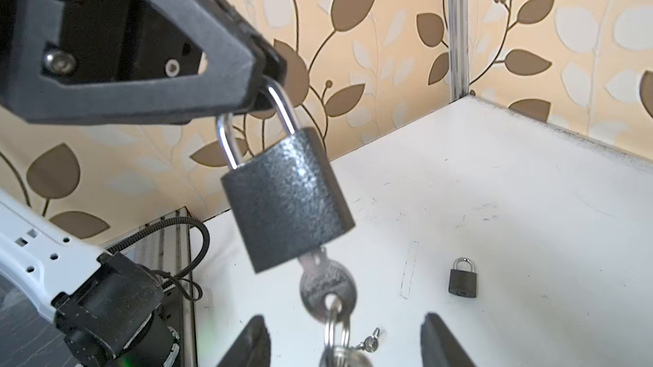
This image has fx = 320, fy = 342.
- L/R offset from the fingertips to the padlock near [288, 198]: 1.4 centimetres left
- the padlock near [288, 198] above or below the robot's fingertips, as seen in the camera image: above
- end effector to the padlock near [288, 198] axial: 0.9 centimetres
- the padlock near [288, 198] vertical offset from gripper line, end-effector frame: 3.8 centimetres up
